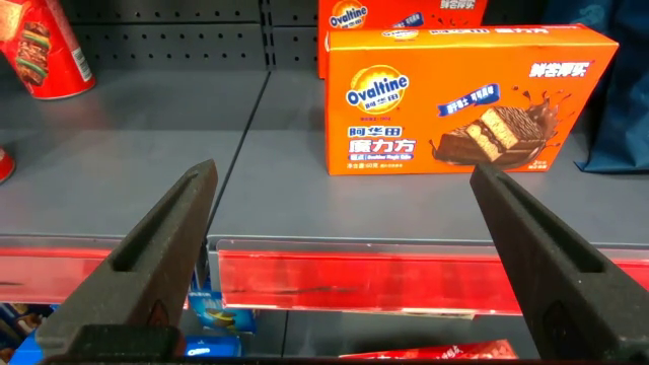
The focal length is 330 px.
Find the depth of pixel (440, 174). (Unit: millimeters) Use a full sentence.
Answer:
In camera coordinates, pixel (440, 174) has a depth of 276 mm.
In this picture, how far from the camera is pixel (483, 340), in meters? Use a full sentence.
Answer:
Pixel (483, 340) has a depth from the camera of 0.604 m.
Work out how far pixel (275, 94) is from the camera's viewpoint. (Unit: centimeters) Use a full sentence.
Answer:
Pixel (275, 94) sits 38.8 cm from the camera.
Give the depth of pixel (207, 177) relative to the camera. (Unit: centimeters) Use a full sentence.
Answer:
The camera is separated from pixel (207, 177) by 11.5 cm.
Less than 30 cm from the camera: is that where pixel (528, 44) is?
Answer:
yep
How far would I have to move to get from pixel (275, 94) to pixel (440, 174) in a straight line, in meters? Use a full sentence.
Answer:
The actual distance between pixel (275, 94) and pixel (440, 174) is close to 0.214 m.
